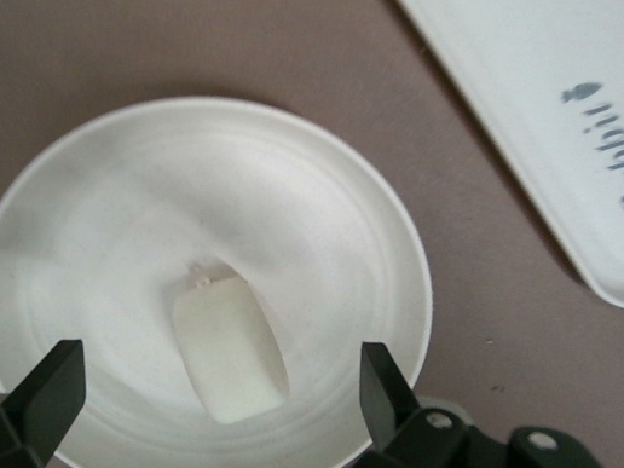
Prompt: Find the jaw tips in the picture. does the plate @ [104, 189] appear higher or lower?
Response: higher

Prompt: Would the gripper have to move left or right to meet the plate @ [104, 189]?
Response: left

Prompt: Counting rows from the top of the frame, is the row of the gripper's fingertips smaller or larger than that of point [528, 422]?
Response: smaller

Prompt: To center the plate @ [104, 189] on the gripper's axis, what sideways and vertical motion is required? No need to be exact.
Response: 0.05 m to the left, 0.06 m up

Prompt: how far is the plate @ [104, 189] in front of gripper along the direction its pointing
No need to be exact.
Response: 0.04 m

